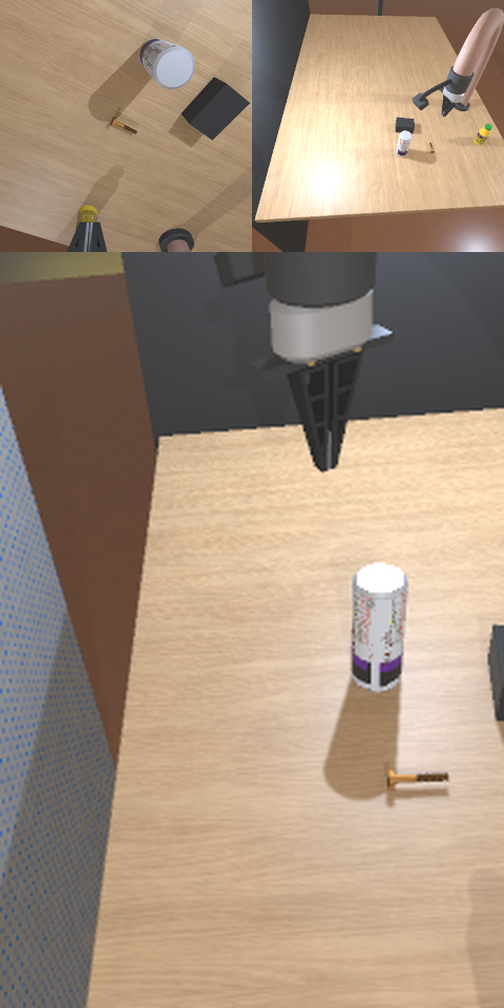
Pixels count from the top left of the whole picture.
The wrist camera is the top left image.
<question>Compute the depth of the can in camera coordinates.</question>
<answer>273 mm</answer>
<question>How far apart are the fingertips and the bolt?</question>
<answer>313 mm</answer>
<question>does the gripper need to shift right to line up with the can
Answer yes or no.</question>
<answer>yes</answer>
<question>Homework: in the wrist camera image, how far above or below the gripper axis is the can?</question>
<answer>up: 67 mm</answer>
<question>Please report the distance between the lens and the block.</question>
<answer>391 mm</answer>
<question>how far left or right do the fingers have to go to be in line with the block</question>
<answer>right: 196 mm</answer>
